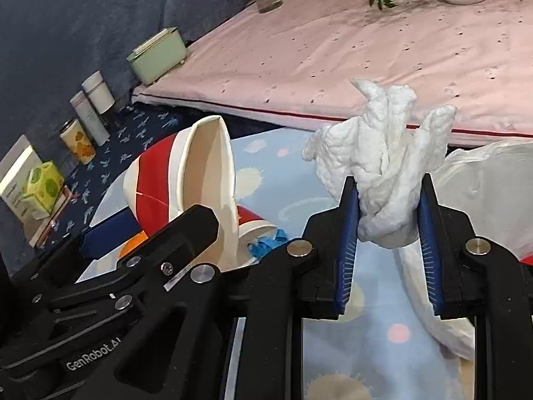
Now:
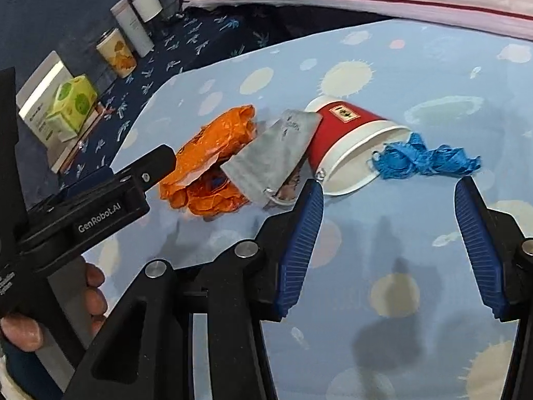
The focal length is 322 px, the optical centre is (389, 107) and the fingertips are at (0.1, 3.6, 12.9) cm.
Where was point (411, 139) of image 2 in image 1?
[277, 233]
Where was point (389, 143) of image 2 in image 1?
[259, 237]
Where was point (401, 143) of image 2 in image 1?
[268, 238]
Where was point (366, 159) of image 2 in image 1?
[245, 248]
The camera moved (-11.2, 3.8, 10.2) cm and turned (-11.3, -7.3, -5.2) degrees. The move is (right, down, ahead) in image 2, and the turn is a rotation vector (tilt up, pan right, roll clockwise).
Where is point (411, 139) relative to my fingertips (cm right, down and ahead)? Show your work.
Match in image 1: (277, 233)
Lens distortion: too large to triangulate
Estimated depth ≈ 27.1 cm
Right of the camera = (x − centre x) × depth ÷ focal length = (411 − 389) × 27.1 ÷ 322 = 1.9 cm
Down from the camera = (y − centre y) × depth ÷ focal length = (139 − 107) × 27.1 ÷ 322 = 2.7 cm
From the fingertips = (right, down, depth) − fingertips = (1.9, 2.7, 27.1) − (0.1, 3.6, 12.9) = (1.8, -0.9, 14.2) cm
Between the fingers? no
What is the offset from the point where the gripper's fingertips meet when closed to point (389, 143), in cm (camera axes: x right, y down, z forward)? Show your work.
Match in image 1: (259, 237)
Lens distortion: too large to triangulate
Estimated depth ≈ 26.0 cm
Right of the camera = (x − centre x) × depth ÷ focal length = (389 − 389) × 26.0 ÷ 322 = 0.0 cm
Down from the camera = (y − centre y) × depth ÷ focal length = (143 − 107) × 26.0 ÷ 322 = 2.9 cm
From the fingertips = (right, down, depth) − fingertips = (0.0, 2.9, 26.0) − (0.1, 3.6, 12.9) = (-0.1, -0.7, 13.1) cm
Between the fingers? no
